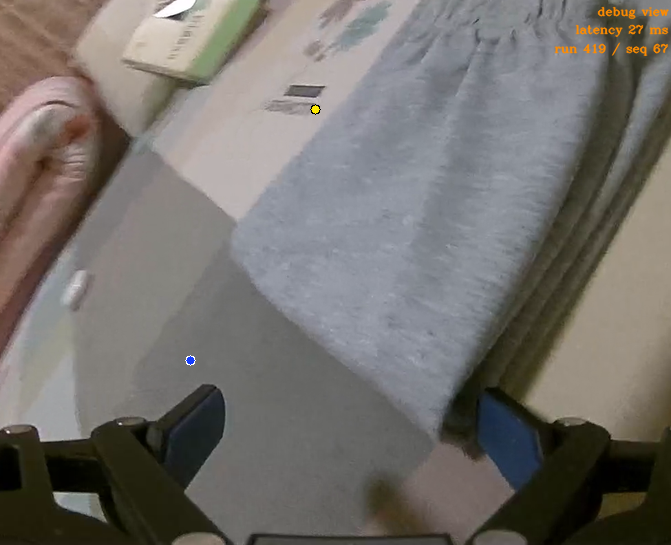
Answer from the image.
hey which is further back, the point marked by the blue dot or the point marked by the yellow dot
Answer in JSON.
{"result": "point marked by the yellow dot"}

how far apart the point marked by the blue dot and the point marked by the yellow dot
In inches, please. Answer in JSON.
{"result_in": 8.4}

